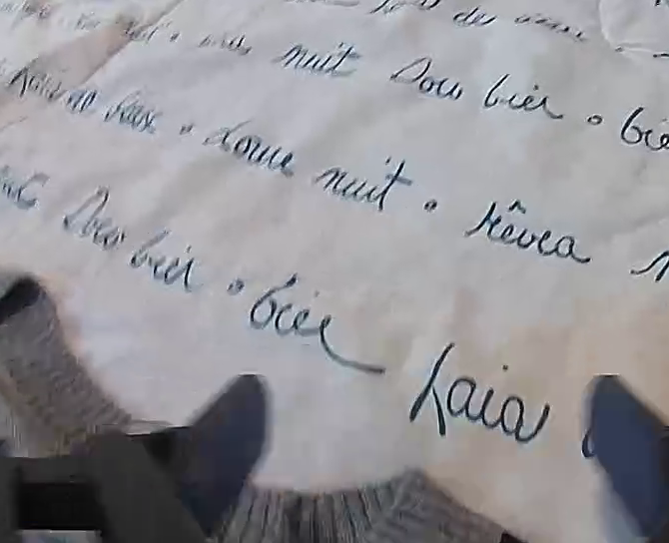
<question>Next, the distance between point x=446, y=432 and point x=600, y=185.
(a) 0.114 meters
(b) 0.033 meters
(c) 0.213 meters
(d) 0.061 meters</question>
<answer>a</answer>
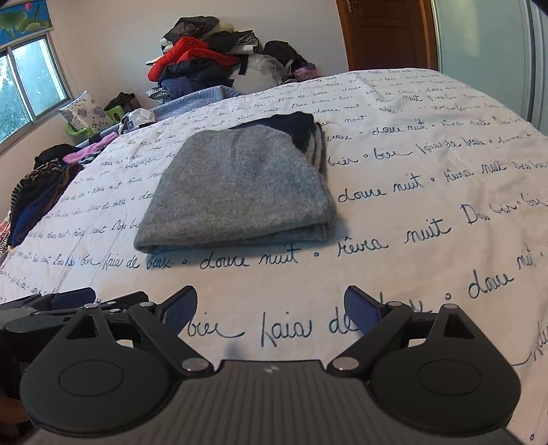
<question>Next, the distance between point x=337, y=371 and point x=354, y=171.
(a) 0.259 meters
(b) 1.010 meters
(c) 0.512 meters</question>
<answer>a</answer>
